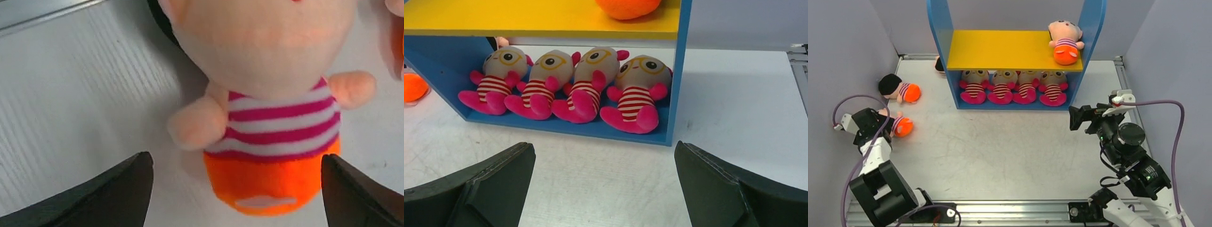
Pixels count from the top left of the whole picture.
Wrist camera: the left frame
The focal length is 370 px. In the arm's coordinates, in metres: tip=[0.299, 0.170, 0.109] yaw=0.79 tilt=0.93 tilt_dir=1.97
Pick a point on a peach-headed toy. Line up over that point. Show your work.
Peach-headed toy: pixel (262, 48)
Going straight down, the gripper lands at: (208, 149)
Error right in the picture ≈ 0.013 m
Error up in the picture ≈ 0.047 m
Picture right, in the arm's axes = (cos(yaw), sin(yaw)) = (cos(0.79), sin(0.79)) = (0.704, 0.710)
Picture up, in the arm's axes = (-sin(yaw), cos(yaw)) = (-0.710, 0.704)
Move = error right × picture right + error up × picture up = 0.013 × (0.704, 0.710) + 0.047 × (-0.710, 0.704) = (-0.024, 0.042) m
Goal = tip + move = (0.299, 0.170) + (-0.024, 0.042) = (0.275, 0.212) m
Length of the move = √((-0.024)² + 0.042²) = 0.048 m
Lined up to begin with (within 0.02 m)? 0.048 ≥ 0.02, so no
